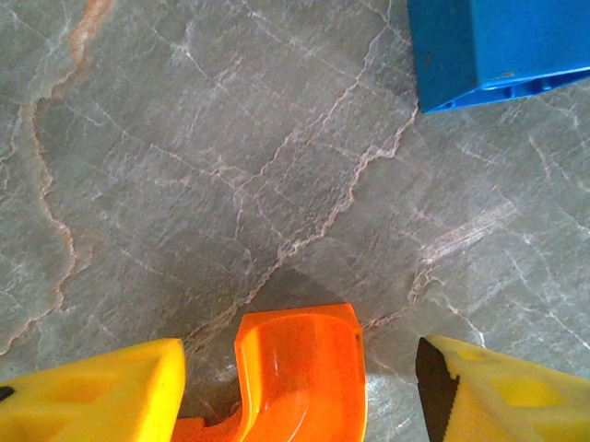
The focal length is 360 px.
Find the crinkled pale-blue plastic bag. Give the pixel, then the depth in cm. This image doesn't seem to have a crinkled pale-blue plastic bag in it.
At which pixel can you see a curved orange plastic arch brick, and how far away, in cm? [299, 368], 10 cm
